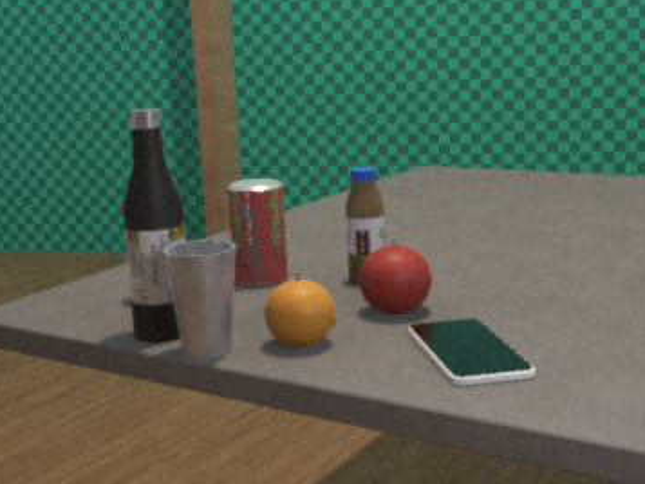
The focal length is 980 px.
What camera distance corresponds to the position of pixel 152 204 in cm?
95.7

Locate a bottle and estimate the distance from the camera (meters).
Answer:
[150, 230], 0.962 meters

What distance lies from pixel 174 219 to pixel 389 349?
0.809ft

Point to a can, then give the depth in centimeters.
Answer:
(259, 232), 115.3 centimeters

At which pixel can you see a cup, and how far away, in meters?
(203, 295), 0.912 meters

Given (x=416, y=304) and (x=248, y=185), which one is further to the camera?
(x=248, y=185)

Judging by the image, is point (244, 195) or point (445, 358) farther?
point (244, 195)

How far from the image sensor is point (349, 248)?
115.9 cm

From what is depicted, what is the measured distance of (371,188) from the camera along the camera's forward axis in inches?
44.87

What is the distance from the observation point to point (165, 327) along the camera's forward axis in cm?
98.5

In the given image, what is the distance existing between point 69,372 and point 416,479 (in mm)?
1172

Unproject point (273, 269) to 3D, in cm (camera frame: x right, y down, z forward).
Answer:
(-5.8, 3.3, 116.9)

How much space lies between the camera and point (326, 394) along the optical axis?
84.9 cm

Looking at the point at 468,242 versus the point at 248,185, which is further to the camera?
the point at 468,242

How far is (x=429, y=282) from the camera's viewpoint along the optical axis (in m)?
1.031

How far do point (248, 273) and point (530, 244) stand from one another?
398 mm

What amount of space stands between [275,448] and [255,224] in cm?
119.8

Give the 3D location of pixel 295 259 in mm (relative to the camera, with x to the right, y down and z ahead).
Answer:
(-36, 23, 1302)

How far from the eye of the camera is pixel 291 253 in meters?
1.332

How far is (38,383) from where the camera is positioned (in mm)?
2717

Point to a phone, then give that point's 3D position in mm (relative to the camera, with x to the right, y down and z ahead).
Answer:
(470, 353), at (134, 101, 895)
